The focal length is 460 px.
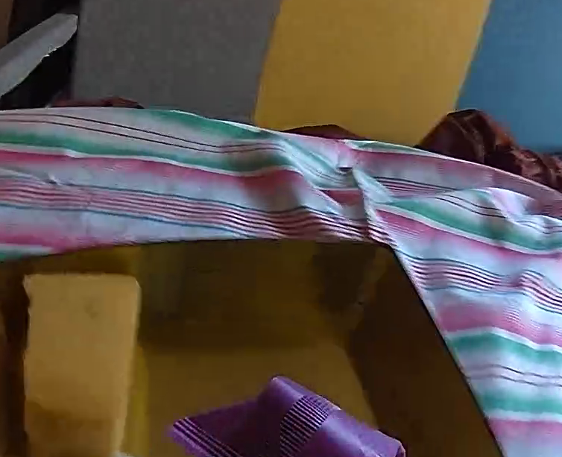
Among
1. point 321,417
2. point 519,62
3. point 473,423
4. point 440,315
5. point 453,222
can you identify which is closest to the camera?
point 321,417

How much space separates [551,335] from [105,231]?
33.9 centimetres

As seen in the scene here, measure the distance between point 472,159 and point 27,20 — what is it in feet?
2.951

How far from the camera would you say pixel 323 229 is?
317 millimetres

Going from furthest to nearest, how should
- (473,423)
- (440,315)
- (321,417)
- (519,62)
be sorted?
(519,62) → (440,315) → (473,423) → (321,417)

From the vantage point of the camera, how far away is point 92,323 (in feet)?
0.595

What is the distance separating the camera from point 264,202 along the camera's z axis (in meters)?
0.347

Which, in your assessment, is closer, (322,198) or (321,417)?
(321,417)

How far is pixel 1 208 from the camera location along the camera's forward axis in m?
0.299

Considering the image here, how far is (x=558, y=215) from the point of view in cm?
45.4

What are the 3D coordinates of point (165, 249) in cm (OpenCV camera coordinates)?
(-5.6, 0.9, 22.1)

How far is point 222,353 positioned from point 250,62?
0.716 meters

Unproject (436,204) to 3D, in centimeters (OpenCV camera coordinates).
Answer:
(13.4, -2.5, 38.6)

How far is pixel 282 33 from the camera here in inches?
32.08

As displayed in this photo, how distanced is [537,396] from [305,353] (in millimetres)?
163

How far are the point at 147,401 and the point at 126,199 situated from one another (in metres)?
0.166

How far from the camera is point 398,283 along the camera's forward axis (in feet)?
0.785

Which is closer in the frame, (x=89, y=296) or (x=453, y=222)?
(x=89, y=296)

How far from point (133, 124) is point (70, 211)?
11.3cm

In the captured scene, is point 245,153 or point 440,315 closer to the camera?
point 440,315

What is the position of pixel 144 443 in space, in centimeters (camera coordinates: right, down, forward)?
(-6.5, 9.6, 18.8)

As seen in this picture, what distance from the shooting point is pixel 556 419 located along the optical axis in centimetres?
24.5

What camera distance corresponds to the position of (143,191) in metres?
0.334
